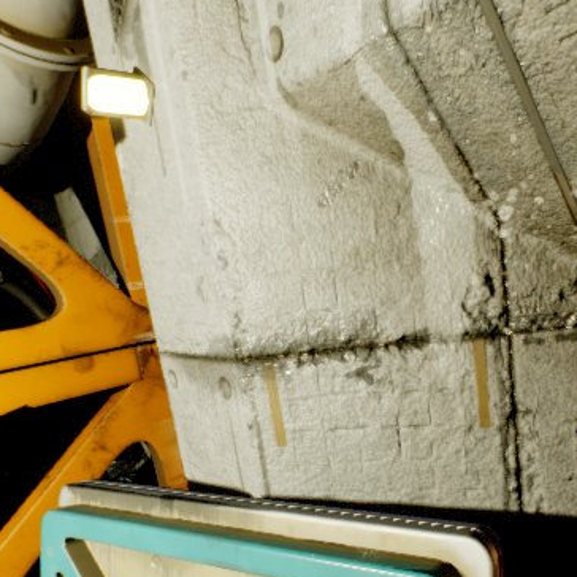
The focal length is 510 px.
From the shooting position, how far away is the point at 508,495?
4.64ft

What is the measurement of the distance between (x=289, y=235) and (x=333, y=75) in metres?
0.44

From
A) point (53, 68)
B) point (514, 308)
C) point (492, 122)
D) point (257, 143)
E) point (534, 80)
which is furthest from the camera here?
point (53, 68)

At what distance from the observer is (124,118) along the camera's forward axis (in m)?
2.00

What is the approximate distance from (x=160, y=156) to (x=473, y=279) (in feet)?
3.58

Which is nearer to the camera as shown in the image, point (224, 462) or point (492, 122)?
point (492, 122)

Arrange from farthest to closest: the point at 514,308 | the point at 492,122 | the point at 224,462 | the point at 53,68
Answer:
1. the point at 53,68
2. the point at 224,462
3. the point at 514,308
4. the point at 492,122

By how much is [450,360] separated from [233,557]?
830 mm

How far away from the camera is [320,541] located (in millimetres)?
1285

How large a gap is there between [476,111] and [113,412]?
2.42 meters

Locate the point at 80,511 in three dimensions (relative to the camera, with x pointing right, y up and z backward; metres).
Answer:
(-0.71, -0.78, -1.75)

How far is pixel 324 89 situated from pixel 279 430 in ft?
3.26

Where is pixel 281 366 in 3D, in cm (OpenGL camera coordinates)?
(-2, -25, -160)

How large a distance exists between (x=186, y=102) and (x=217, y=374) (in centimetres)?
84

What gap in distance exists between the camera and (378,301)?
150 centimetres

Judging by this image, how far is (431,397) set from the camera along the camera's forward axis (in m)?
1.47

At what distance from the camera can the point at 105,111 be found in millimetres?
1772

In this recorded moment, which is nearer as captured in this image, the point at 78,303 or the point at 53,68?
the point at 53,68

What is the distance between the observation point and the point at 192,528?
1469 millimetres

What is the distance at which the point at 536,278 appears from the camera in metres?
1.36

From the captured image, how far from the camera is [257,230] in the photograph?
159cm

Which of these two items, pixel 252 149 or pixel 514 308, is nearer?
pixel 514 308

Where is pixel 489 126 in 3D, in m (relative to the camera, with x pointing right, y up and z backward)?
(0.47, 0.37, -1.19)
